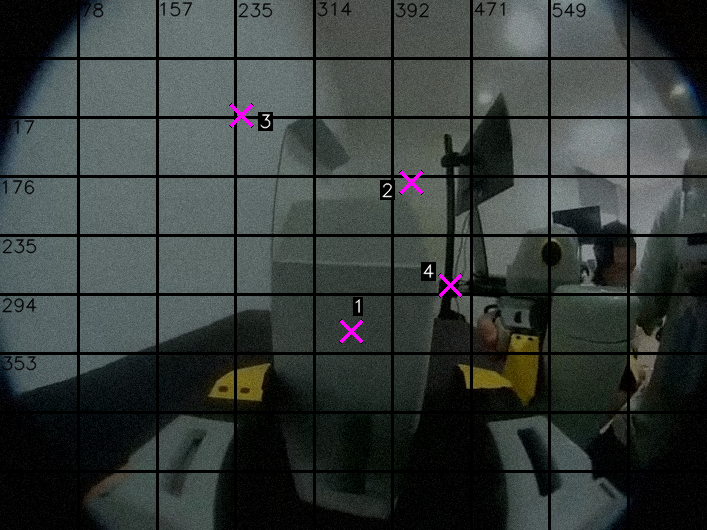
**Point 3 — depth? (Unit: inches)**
21.6 inches

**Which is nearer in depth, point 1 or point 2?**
point 1

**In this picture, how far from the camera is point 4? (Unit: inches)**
32.9 inches

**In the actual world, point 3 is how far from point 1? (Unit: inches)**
30.2 inches

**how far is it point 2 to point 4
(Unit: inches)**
70.4 inches

